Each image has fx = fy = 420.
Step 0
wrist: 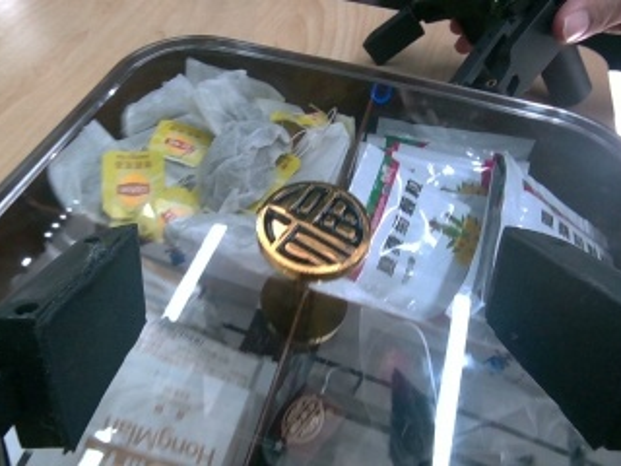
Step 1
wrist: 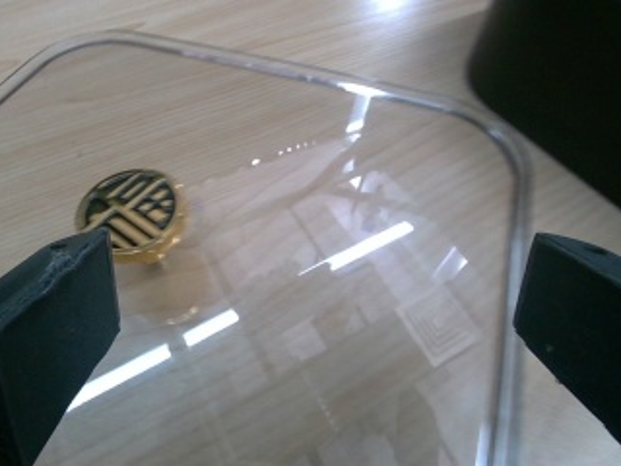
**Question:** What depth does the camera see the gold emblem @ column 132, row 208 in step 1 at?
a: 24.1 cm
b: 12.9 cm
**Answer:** b

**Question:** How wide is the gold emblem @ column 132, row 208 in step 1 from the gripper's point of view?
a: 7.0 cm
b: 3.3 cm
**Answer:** b

